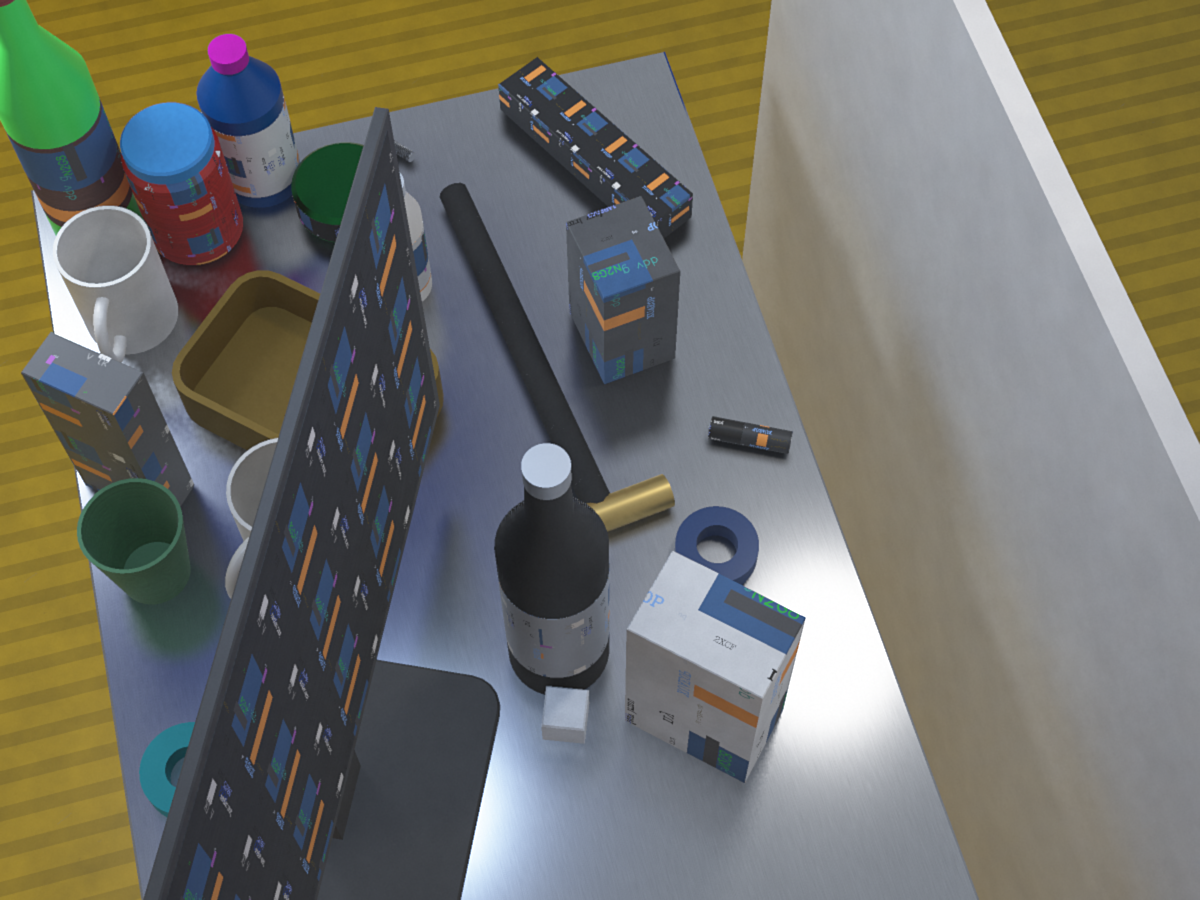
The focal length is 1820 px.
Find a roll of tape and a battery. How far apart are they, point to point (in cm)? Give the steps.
Roll of tape: at (726, 528), depth ~ 139.0 cm
Battery: at (750, 434), depth ~ 142.7 cm
Gap in the image plane ~ 7.5 cm
Depth gap = 142.7 - 139.0 = 3.7 cm
Straight-line distance = sqrt(gap in the image plane**2 + depth gap**2) = sqrt(7.5**2 + 3.7**2) = 8.4 cm
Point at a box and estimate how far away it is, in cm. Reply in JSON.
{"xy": [105, 417], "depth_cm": 126.9}
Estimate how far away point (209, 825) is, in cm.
89.4
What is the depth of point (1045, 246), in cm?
114.1
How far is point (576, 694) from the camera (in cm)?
131.4
